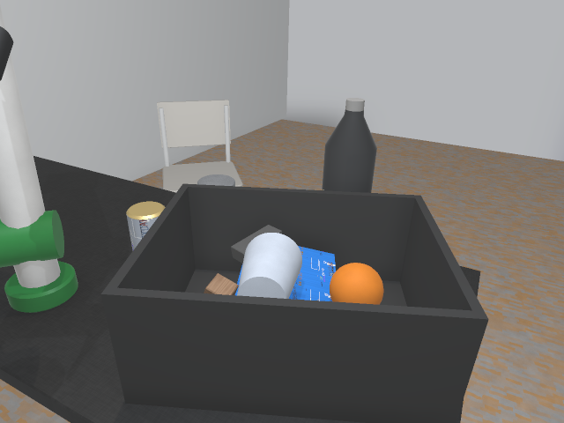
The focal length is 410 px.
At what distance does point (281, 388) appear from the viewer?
0.478m

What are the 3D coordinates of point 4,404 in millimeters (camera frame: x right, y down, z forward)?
(-1050, 733, 1555)

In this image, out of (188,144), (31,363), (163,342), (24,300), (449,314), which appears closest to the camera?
(449,314)

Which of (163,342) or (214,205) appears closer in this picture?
(163,342)

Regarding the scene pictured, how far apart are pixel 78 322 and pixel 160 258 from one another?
0.189 meters

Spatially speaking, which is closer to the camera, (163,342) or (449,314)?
(449,314)

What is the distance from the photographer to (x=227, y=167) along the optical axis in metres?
2.549

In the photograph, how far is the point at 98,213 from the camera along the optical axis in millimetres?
962

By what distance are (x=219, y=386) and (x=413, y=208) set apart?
40.5cm

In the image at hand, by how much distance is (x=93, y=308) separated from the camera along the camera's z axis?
666mm

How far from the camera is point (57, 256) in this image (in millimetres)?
644

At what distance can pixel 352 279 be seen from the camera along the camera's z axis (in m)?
0.552

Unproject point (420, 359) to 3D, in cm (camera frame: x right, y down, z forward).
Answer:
(14.9, 15.9, 44.2)

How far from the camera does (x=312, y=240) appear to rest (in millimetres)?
719

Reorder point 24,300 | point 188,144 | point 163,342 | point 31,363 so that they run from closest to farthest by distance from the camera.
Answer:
point 163,342 → point 31,363 → point 24,300 → point 188,144

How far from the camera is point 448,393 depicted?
46.2cm

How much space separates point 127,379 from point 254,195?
1.087ft

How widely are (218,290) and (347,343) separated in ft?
0.515

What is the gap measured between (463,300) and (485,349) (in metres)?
1.671

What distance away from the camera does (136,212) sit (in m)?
0.706

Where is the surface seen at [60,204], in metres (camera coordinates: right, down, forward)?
(-0.539, -0.016, 0.999)

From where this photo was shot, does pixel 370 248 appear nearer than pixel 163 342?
No

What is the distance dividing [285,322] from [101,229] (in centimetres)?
61.4
